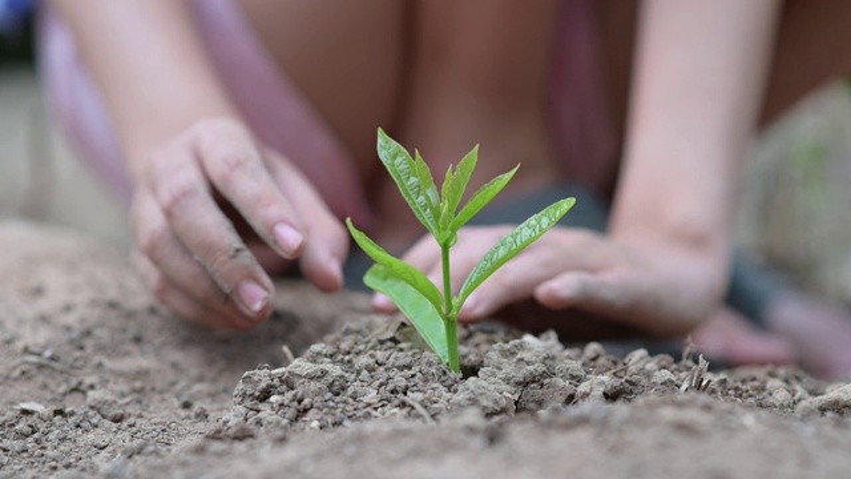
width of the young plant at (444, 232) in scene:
7 cm.
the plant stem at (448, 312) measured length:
5 cm.
